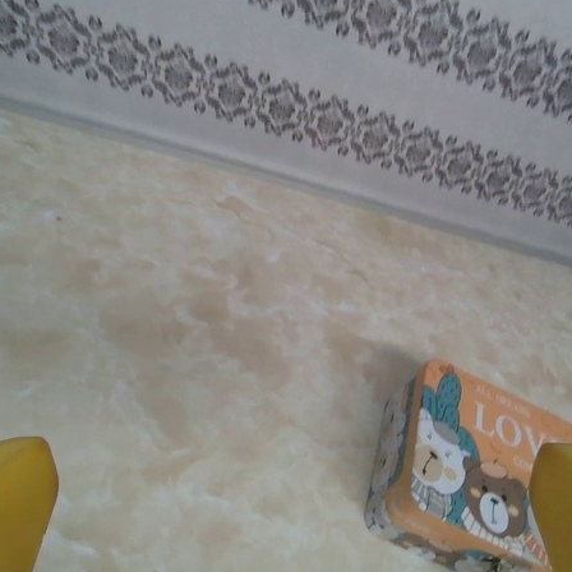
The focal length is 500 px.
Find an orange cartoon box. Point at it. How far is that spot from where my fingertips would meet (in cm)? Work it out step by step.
Where the fingertips would meet: pixel (293, 467), depth ≈ 9.4 cm
Orange cartoon box: pixel (460, 439), depth ≈ 37.0 cm
Ahead = object depth - fingertip depth = 37.0 - 9.4 = 27.6 cm
Right of the fingertips ≈ 12.6 cm
Down from the fingertips ≈ 8.1 cm
Distance = √(ahead² + right² + down²) = √(27.6² + 12.6² + 8.1²) = 31.4 cm
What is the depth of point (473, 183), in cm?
66.0
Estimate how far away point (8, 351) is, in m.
0.372
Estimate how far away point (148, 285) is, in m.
0.452
